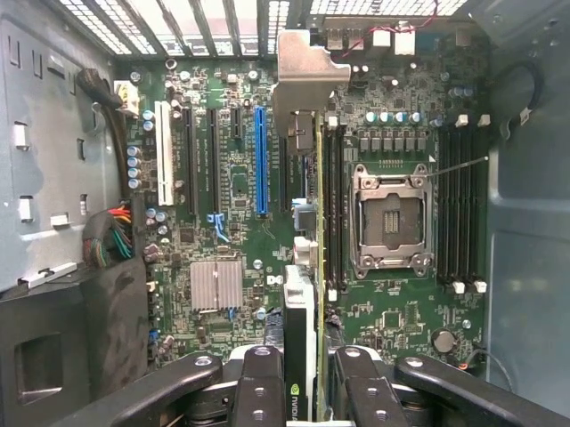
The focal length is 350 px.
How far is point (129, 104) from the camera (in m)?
0.28
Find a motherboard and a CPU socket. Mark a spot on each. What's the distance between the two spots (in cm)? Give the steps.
Motherboard: at (230, 197), depth ≈ 30.8 cm
CPU socket: at (390, 205), depth ≈ 31.4 cm
Offset across the image ≈ 14.3 cm
Depth offset = 31.4 − 30.8 = 0.6 cm
Total distance = √(offset across the image² + depth offset²) = √(14.3² + 0.6²) = 14.3 cm
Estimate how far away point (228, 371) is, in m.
0.10
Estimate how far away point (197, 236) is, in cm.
30.9
